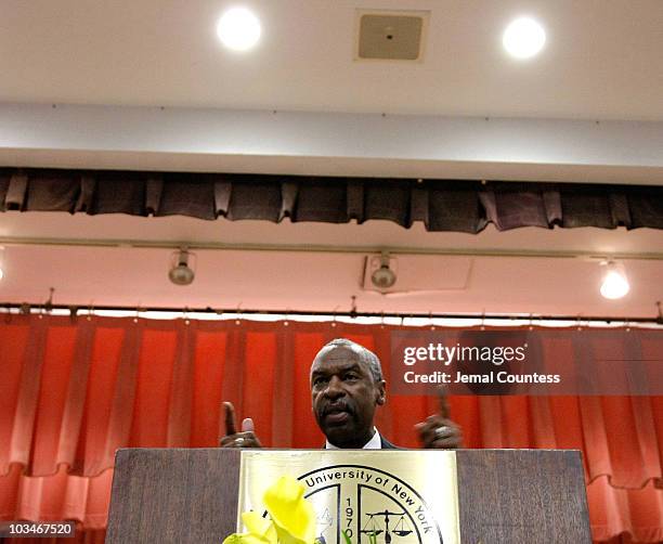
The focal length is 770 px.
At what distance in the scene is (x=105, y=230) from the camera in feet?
11.3

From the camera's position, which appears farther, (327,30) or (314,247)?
(314,247)

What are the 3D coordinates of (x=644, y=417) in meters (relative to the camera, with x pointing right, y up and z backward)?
(1.57, -0.73, -3.84)

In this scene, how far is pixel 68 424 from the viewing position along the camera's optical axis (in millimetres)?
3742

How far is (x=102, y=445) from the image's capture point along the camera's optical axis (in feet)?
12.2

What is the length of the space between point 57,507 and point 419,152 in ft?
7.70

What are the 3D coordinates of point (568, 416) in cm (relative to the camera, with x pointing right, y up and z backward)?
(119, -73, -386)

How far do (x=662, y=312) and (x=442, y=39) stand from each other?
233 centimetres

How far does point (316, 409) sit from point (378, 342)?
2319 millimetres

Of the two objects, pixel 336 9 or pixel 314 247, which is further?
pixel 314 247

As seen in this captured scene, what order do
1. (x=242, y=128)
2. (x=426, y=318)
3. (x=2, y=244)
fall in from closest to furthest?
1. (x=242, y=128)
2. (x=2, y=244)
3. (x=426, y=318)

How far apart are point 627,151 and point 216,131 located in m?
1.56

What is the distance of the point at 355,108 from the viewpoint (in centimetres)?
290

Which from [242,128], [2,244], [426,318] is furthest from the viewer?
[426,318]

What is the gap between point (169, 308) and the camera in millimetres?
4176

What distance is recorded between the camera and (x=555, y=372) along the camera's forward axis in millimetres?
3355

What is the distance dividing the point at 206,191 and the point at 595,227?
153 cm

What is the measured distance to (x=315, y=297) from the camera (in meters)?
4.08

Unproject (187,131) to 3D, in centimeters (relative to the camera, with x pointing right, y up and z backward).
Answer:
(-54, 53, -289)

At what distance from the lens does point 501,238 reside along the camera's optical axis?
345 cm

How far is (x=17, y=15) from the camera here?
2477mm

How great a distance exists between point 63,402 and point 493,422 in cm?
214

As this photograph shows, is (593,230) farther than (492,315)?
No
